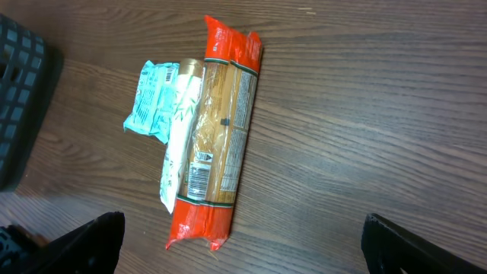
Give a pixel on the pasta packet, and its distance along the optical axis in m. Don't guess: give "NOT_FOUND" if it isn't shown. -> (221, 144), 0.316 m
